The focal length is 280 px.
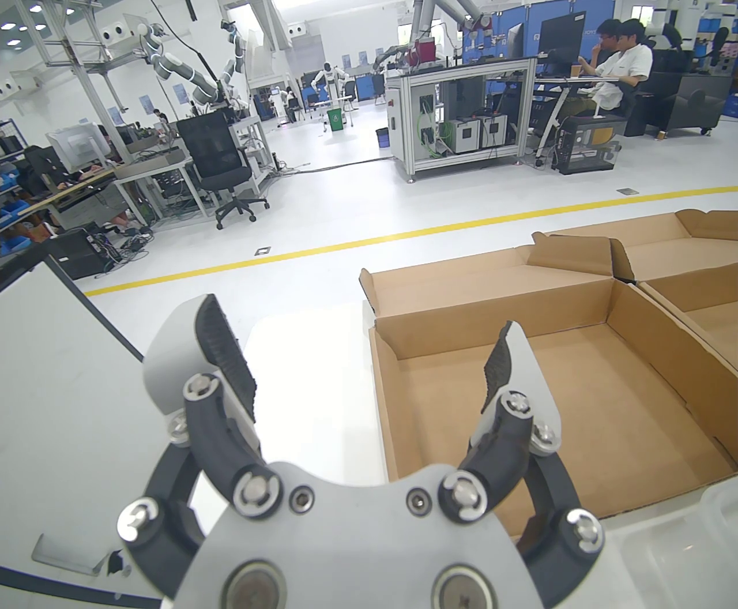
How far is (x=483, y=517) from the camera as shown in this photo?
2.26 inches

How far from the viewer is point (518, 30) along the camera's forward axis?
101.30 inches

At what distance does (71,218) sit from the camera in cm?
269.1

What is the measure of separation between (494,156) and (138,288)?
11.960ft

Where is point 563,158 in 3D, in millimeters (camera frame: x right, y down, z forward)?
(1935, -1428, 2501)

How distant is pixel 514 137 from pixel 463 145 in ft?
2.029

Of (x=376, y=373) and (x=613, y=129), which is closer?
(x=376, y=373)

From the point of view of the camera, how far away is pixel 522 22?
8.293ft

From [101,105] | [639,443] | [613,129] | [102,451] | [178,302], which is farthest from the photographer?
[101,105]

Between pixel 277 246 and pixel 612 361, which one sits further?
pixel 277 246

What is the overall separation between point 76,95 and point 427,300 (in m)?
5.796

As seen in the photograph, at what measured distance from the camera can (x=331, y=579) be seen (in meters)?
0.047

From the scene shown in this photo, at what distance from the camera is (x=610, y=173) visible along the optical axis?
2.357 metres

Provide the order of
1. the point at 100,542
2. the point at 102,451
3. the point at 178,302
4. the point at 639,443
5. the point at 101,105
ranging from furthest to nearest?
the point at 101,105
the point at 178,302
the point at 102,451
the point at 100,542
the point at 639,443

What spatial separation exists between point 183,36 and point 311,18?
2.887 meters

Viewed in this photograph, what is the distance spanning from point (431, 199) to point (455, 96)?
4.481ft

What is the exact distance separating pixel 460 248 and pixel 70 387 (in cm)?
193.4

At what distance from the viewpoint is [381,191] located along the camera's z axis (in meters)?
2.884

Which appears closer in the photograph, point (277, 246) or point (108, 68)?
point (277, 246)

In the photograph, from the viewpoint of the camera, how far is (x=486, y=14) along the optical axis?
2397 millimetres

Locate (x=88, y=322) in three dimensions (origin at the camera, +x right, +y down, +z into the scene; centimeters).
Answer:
(-47.1, 2.3, 45.1)

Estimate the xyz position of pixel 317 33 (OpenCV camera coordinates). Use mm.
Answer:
(-816, -5290, 4977)

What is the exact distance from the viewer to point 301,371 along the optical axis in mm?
395
